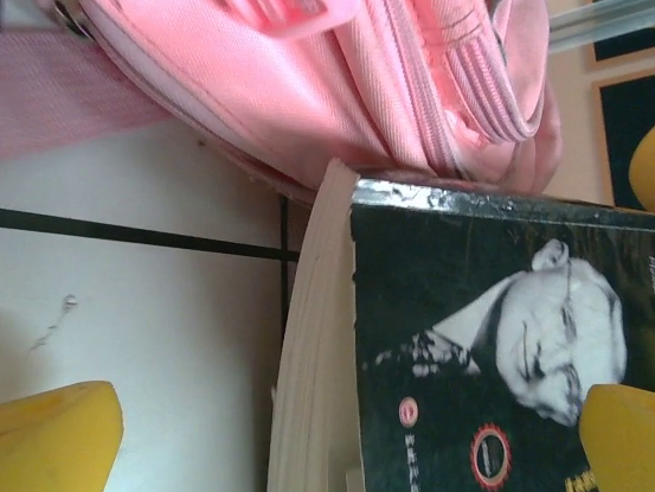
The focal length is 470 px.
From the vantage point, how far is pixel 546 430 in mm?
141

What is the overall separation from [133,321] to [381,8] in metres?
0.100

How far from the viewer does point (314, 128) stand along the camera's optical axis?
0.130 m

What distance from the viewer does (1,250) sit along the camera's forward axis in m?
0.096

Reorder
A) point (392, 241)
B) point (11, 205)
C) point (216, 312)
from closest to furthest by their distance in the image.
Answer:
point (11, 205)
point (392, 241)
point (216, 312)

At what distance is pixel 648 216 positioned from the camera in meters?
0.203

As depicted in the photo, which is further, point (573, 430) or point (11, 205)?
point (573, 430)

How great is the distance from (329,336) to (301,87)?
0.209 ft

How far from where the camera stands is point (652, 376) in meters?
0.183

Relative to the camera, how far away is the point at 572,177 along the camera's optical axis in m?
0.717

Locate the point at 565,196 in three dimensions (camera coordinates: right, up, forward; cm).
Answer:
(37.3, 7.8, 71.7)

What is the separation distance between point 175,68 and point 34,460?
0.261 feet

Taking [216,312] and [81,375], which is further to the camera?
[216,312]

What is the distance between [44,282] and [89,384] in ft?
0.089

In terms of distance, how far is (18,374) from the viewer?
0.317 feet

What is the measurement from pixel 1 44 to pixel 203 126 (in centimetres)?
4.5

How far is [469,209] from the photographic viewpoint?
13.7 centimetres

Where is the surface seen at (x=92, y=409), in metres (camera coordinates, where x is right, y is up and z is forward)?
(-0.043, -0.030, 0.087)

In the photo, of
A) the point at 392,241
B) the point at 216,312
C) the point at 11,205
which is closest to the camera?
the point at 11,205

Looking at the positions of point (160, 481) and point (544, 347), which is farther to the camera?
point (544, 347)

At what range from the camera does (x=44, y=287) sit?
102 mm

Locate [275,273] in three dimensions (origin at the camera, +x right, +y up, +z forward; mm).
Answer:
(-19, -10, 169)

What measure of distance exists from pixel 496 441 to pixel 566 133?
2.385ft
